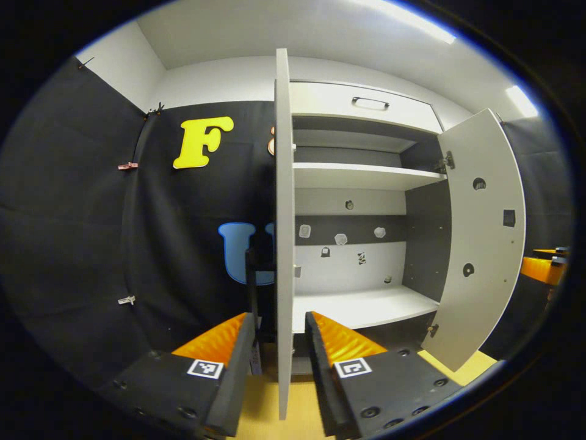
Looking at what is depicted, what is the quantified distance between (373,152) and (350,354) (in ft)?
2.646

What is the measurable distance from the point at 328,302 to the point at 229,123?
0.958 m

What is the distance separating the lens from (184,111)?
2.499 ft

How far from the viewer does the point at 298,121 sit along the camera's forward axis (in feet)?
1.554

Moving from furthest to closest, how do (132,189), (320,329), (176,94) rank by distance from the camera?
(176,94)
(132,189)
(320,329)

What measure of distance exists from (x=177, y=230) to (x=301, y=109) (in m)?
0.696

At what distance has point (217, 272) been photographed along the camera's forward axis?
2.471 feet

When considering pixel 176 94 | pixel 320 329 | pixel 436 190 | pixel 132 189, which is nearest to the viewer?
pixel 320 329

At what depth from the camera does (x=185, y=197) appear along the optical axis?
0.740 m

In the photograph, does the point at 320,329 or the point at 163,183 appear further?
the point at 163,183

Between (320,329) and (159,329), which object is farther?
(159,329)

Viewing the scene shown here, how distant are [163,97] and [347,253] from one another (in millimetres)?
1570

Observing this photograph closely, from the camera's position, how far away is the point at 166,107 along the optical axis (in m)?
0.854

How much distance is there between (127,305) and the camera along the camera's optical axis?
54.2cm

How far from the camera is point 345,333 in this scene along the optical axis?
98 millimetres

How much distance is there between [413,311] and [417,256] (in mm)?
256

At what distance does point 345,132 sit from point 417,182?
300 mm

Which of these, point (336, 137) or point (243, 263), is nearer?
point (336, 137)

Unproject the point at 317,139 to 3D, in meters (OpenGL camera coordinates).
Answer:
(0.088, 0.318, -0.624)

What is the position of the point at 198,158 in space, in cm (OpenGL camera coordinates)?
(-41.1, 31.2, -75.2)

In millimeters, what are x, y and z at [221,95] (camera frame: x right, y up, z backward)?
(-407, 859, -898)

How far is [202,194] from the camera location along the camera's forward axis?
75.1 centimetres

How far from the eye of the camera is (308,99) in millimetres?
427
